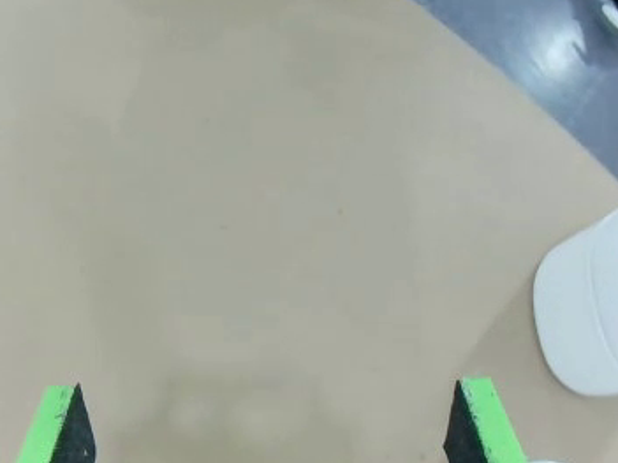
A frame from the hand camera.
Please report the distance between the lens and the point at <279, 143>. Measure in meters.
0.499 m
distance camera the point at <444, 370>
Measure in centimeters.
46.7 cm
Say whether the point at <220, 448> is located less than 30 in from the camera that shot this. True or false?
true
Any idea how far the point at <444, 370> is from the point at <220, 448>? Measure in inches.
6.9 in
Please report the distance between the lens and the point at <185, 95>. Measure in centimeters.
49.9 cm
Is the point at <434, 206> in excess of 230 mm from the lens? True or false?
true
